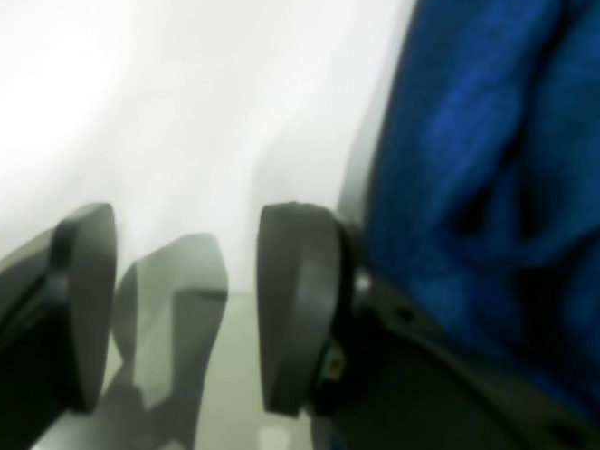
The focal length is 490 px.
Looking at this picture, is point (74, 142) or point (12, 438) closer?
point (12, 438)

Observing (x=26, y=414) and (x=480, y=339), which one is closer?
(x=26, y=414)

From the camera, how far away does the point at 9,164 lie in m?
0.11

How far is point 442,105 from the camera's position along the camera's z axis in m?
0.14

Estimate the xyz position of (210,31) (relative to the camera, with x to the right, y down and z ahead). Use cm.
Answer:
(-2.4, -5.0, 12.8)

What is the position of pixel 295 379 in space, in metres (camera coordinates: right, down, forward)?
(-0.001, 0.028, 0.089)

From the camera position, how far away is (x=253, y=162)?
5.43 inches

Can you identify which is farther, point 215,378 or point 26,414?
point 215,378

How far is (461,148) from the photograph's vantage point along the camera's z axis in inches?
5.39

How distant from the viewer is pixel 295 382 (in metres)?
0.09

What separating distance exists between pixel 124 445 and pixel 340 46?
127 millimetres

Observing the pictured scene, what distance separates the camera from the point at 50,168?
11.2 cm

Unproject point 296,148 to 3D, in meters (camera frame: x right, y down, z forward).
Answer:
(-0.002, -0.021, 0.144)

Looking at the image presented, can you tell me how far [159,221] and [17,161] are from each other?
3.8cm

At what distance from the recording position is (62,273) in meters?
0.08

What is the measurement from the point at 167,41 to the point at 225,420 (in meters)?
0.10

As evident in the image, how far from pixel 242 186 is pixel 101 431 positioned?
78 mm

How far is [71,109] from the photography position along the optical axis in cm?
11.3

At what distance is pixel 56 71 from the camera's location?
0.365 ft

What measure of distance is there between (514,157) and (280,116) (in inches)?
2.74

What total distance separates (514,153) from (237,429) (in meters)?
0.11
